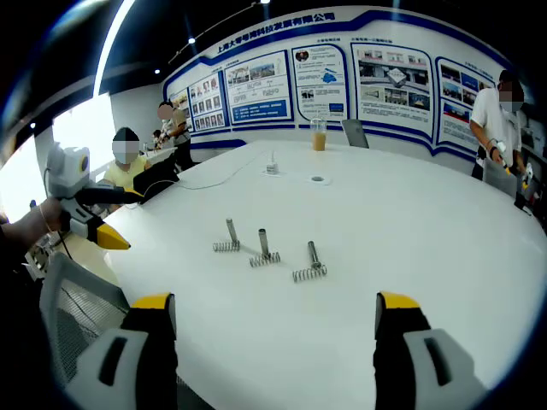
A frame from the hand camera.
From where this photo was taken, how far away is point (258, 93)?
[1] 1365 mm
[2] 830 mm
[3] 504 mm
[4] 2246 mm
[4]
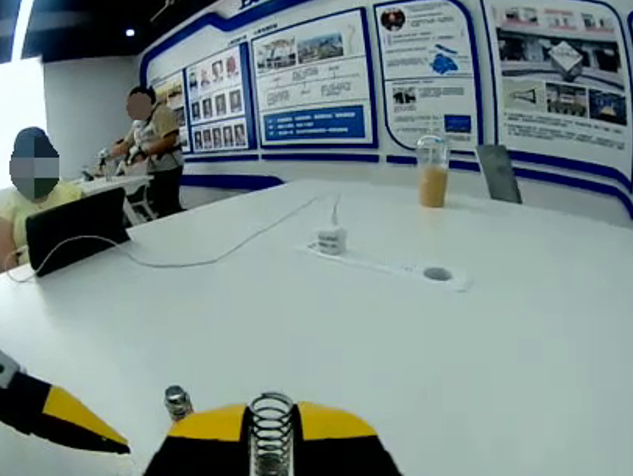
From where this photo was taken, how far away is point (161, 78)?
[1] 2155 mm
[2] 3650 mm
[2]
